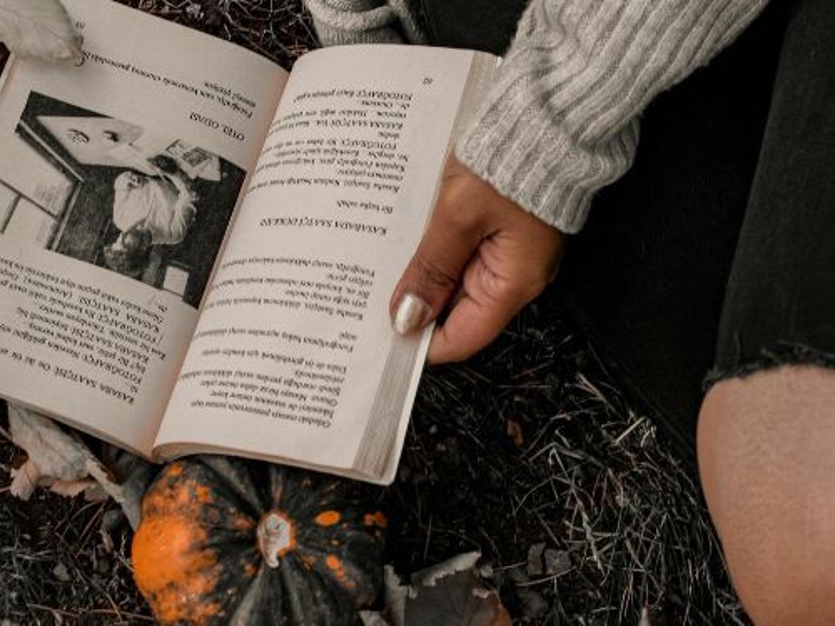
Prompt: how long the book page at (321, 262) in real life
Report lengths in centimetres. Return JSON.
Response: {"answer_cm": 18.6}

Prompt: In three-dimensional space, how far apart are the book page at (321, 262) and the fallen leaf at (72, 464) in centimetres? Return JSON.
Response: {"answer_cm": 16.1}

